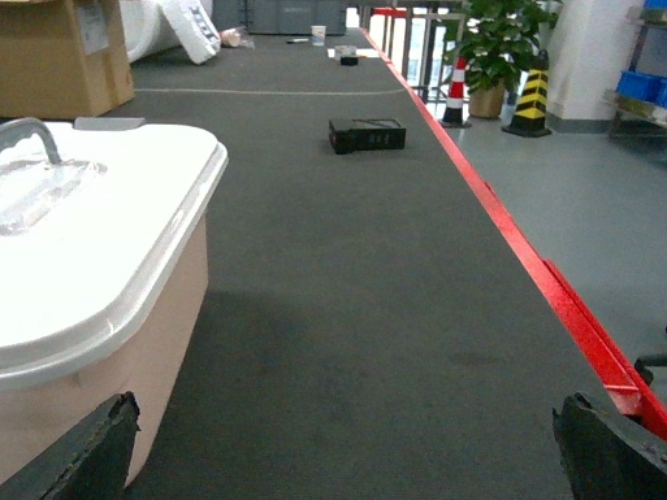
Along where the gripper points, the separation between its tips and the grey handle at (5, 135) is 0.267 metres.
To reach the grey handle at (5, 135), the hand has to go left.
